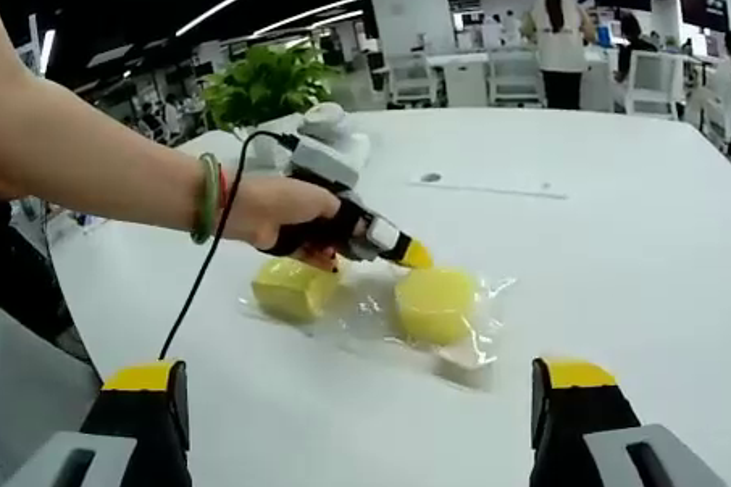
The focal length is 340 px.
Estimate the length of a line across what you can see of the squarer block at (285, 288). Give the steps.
Physical size ≈ 9.0 cm
Opposite edges: (254, 280), (329, 301)
Size in the image = √((329 − 254)² + (301 − 280)²) = 78 px
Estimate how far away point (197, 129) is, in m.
5.269
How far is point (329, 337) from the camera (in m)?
0.331
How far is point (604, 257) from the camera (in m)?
0.328
